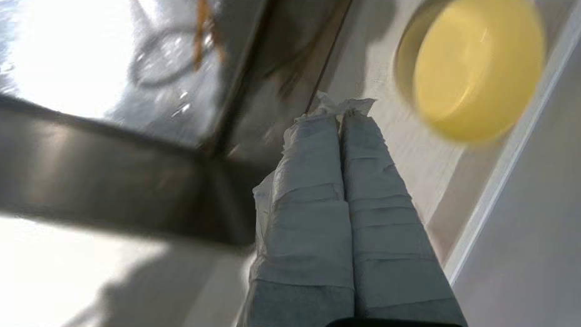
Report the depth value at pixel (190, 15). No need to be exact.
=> Approximately 471 mm
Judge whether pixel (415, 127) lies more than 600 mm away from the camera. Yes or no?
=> No
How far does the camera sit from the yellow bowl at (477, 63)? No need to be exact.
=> Approximately 342 mm
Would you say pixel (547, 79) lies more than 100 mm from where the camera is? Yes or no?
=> Yes
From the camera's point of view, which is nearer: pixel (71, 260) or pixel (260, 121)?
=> Pixel (71, 260)
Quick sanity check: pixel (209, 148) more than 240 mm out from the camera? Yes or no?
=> Yes
